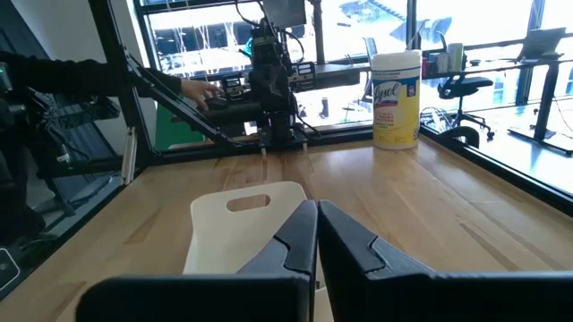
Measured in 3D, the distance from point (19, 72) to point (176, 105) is 34.2 cm.
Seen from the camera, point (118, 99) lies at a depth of 68.3 cm.
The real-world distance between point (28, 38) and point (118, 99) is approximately 296.0 cm.
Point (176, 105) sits 72.9 cm from the camera.
